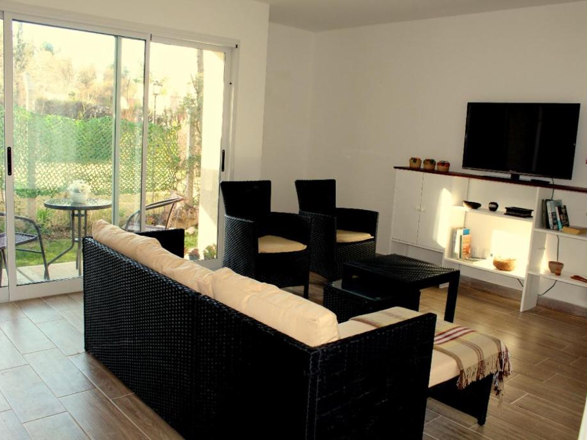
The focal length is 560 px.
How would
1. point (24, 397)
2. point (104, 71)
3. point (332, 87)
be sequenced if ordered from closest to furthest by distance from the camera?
point (24, 397) < point (104, 71) < point (332, 87)

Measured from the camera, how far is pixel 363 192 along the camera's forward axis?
6596 millimetres

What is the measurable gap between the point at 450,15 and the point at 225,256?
322 cm

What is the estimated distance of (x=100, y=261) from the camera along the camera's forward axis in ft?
10.2

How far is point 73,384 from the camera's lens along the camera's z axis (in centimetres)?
302

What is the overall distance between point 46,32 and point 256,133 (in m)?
2.12

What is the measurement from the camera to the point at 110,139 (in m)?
4.70

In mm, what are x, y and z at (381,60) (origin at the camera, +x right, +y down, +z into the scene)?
(986, -1778, 6248)

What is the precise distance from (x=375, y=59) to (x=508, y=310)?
3137 millimetres

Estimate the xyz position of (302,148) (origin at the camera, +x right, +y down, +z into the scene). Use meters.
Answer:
(0.12, -0.92, 7.16)

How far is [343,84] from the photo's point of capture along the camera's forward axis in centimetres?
669

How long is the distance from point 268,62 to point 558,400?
4780 millimetres

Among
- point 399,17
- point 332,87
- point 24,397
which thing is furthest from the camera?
point 332,87

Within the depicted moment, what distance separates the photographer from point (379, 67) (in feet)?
20.6

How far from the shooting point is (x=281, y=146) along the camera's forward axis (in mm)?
6907

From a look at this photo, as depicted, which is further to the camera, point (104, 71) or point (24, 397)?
point (104, 71)

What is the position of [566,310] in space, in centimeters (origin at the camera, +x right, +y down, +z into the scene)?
(236, 78, 482)

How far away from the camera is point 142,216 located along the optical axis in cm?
502

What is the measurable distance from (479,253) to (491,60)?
1.84m

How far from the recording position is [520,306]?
4.86 meters

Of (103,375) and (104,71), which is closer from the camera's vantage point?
(103,375)

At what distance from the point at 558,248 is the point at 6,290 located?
4.56 meters

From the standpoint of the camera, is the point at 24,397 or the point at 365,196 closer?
the point at 24,397
